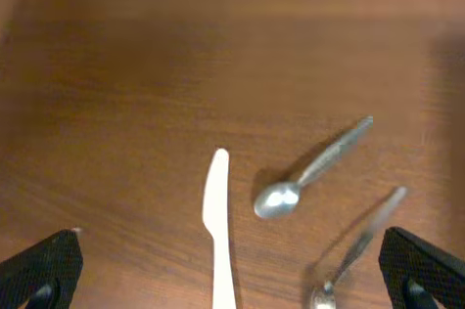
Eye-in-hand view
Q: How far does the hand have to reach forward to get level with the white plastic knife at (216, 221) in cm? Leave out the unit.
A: 16.4
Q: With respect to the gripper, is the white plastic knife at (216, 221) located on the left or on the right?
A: left
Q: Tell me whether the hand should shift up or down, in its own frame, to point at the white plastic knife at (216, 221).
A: down
